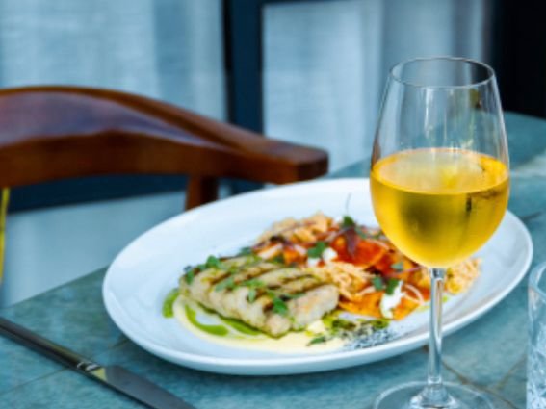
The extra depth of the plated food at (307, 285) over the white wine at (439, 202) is 6.5 inches.
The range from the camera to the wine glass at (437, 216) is 38.7 inches.
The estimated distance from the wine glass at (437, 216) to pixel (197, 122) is 25.1 inches.
